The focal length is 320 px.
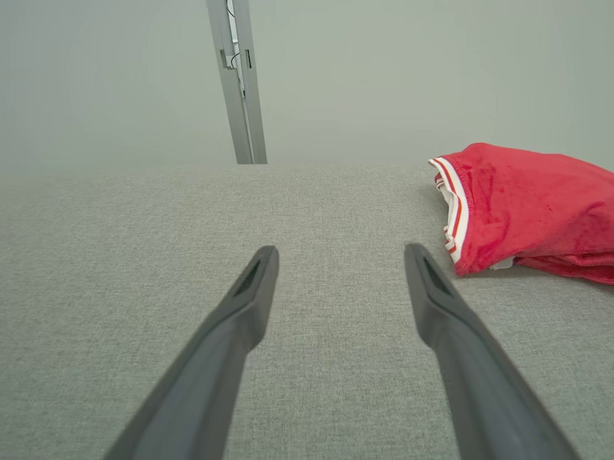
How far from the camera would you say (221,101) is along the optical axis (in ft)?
2.389

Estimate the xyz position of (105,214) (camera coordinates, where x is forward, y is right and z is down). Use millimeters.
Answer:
(354, -220, -16)

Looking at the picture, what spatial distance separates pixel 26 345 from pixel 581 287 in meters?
0.426

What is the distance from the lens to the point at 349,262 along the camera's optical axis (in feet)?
0.902

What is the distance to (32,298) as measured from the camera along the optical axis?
0.256 m

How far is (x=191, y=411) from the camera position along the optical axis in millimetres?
59

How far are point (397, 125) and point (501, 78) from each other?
24.6 centimetres

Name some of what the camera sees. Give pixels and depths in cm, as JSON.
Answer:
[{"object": "garment", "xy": [559, 217], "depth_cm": 24.0}]

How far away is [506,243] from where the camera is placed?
9.47 inches

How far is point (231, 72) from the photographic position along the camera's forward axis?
0.690 m

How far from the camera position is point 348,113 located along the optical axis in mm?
725

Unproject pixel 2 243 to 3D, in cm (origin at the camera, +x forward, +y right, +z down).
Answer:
(32.2, -30.6, 1.3)

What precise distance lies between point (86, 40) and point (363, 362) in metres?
0.840

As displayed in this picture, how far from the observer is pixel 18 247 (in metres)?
0.313

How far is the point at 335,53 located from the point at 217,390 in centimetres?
72.2

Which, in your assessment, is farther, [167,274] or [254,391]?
[167,274]

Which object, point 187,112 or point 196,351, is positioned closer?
point 196,351

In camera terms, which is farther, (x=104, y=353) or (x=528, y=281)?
(x=528, y=281)
